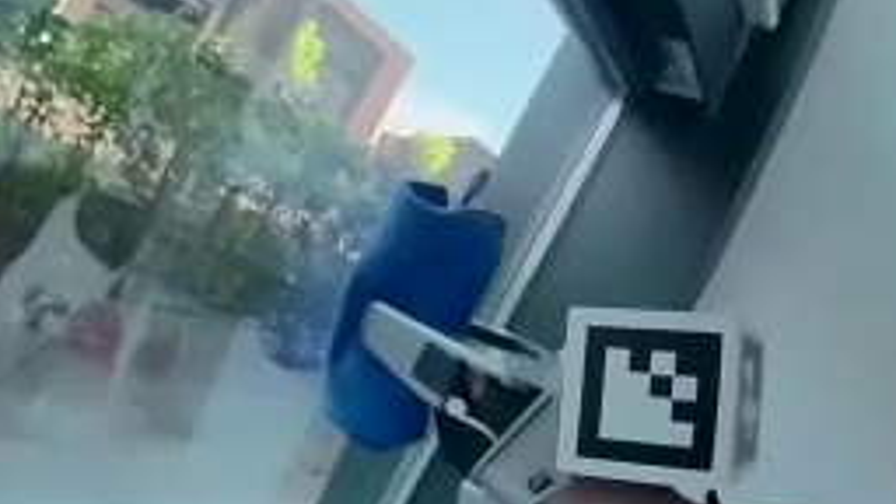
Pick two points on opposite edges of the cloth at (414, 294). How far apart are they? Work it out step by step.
Real span ≈ 13.8 cm
Endpoints: (351, 438), (456, 201)
Span in the image = √((456 - 351)² + (438 - 201)²) = 259 px
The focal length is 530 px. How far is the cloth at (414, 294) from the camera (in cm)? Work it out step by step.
Depth = focal length × real span / span in the image = 530 × 13.8 / 259 = 28.2 cm
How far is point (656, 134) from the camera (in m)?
0.404
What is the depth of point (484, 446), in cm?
23.2
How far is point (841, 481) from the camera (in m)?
0.340
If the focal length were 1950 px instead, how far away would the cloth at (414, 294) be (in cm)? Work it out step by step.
Depth = focal length × real span / span in the image = 1950 × 13.8 / 259 = 103.9 cm
